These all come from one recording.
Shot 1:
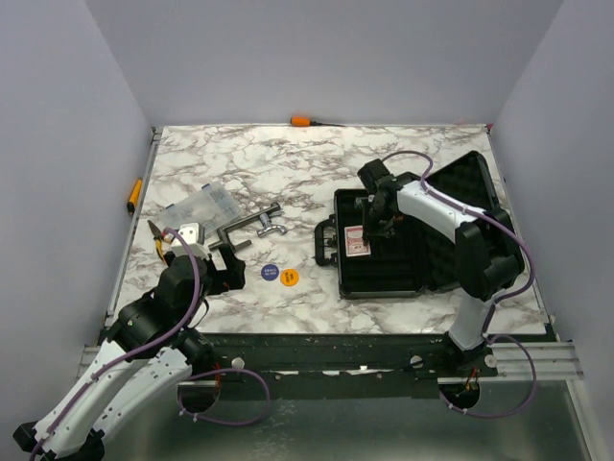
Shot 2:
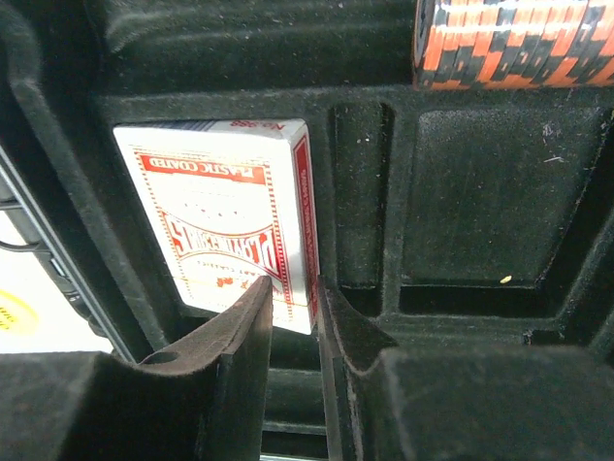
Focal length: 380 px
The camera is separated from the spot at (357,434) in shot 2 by 63 millimetres.
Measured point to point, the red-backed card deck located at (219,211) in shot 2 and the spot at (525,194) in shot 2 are 117 millimetres apart.
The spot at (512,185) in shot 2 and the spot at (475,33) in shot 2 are 81 millimetres apart.
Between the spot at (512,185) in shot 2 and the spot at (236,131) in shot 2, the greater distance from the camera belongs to the spot at (512,185) in shot 2.
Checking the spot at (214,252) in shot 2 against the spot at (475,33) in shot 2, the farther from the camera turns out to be the spot at (214,252) in shot 2.
